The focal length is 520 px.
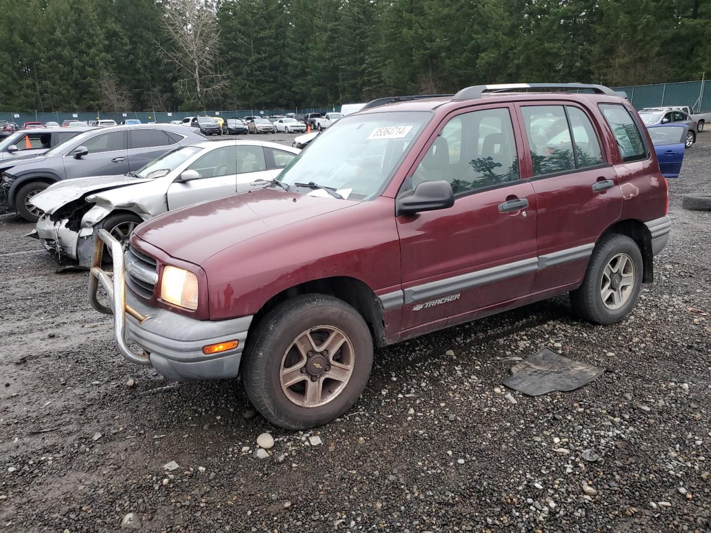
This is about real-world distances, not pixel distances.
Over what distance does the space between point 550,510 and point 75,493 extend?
2.38 meters

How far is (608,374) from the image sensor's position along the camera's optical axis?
3.72m

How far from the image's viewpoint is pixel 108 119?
5959 centimetres

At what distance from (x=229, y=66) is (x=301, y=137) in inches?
2683

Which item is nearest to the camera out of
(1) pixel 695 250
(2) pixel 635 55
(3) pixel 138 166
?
(1) pixel 695 250

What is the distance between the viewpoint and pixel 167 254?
9.81 ft

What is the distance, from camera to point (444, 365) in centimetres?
393

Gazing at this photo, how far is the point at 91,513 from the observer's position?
254cm

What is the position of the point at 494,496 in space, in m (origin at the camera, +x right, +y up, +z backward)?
(0.69, -1.15, -2.59)

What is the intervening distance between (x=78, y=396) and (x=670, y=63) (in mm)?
50312

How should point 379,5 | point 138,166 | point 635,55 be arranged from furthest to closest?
point 379,5
point 635,55
point 138,166

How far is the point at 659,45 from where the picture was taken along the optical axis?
135ft

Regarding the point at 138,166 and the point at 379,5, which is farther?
the point at 379,5

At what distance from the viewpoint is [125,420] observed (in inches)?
131

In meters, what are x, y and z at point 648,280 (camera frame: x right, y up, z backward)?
(2.64, -0.12, -4.68)

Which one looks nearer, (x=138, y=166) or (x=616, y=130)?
(x=616, y=130)

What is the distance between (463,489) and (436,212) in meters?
1.65

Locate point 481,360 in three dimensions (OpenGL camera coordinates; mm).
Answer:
(969, -722, -3986)

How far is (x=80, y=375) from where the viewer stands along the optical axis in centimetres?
396

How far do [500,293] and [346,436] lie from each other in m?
1.54

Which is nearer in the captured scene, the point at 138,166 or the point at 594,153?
the point at 594,153

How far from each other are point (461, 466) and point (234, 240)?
5.79ft

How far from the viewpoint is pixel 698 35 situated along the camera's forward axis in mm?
40719
